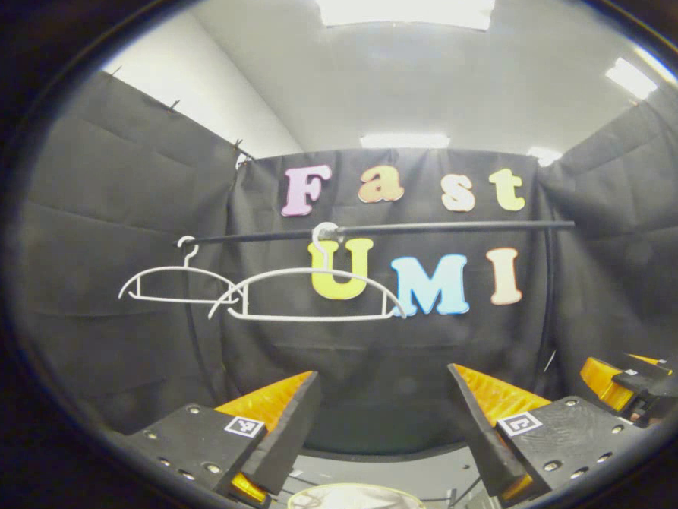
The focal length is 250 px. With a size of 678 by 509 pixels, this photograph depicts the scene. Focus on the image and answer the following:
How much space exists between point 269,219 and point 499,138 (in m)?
3.02

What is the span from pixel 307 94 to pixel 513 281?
275.8cm

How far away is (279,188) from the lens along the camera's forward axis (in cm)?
135.5

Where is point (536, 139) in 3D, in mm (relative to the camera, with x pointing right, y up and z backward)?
(2511, 1764, -2038)

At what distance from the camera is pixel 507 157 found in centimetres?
101.7

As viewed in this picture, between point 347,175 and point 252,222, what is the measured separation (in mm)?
621

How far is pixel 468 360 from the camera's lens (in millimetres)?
947

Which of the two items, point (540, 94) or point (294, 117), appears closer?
point (540, 94)

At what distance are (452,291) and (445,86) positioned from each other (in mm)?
2348

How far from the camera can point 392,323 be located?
1.05 m

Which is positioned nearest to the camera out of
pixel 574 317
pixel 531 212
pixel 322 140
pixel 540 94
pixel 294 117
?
pixel 574 317

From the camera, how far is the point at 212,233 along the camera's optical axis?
1.27 meters

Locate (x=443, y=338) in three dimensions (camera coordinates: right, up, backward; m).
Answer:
(0.470, -0.452, -0.993)

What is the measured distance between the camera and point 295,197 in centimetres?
131.6

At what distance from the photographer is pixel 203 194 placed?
4.001 feet

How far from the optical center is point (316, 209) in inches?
50.22

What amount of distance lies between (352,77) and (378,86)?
0.985 feet

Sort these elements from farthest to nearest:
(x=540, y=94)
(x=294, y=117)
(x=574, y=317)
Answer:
(x=294, y=117) > (x=540, y=94) > (x=574, y=317)

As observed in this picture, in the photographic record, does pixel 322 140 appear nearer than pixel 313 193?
No

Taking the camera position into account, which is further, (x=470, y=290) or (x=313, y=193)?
(x=313, y=193)

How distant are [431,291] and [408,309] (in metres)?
0.14

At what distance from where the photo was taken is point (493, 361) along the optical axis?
0.93m

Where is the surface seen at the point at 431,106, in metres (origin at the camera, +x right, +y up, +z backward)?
(0.961, 1.909, -2.109)
